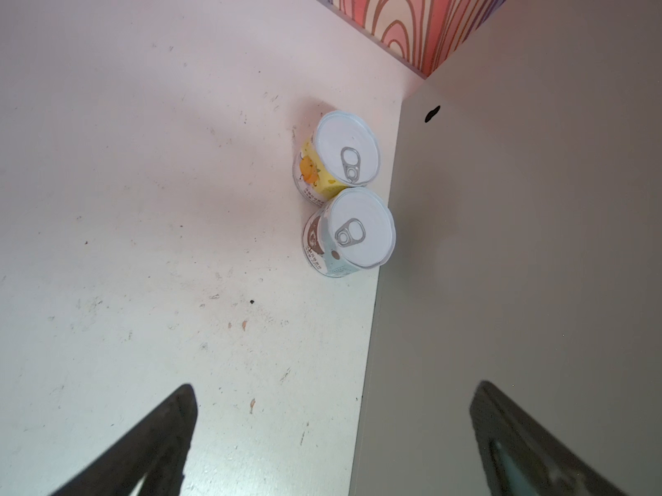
**Depth estimate for the tabletop at 104,215, please.**
22.1 cm.

**Seen from the camera, which is farther off, the yellow tin at 347,156 or the spot at 535,333?**
The yellow tin at 347,156.

**Under 19 cm from the camera, the spot at 432,120?**
No.

**Can you tell me whether the spot at 60,399 or the spot at 285,460 is closer to the camera?**
The spot at 60,399.

**How much farther from the viewer is the spot at 280,206 than the spot at 618,363?**
15.7 cm.

**Depth of the pale blue tin at 361,227 from the viewer?**
25.9 cm.

**Guess how far the spot at 133,394 is from the lens.**
20.8 cm.

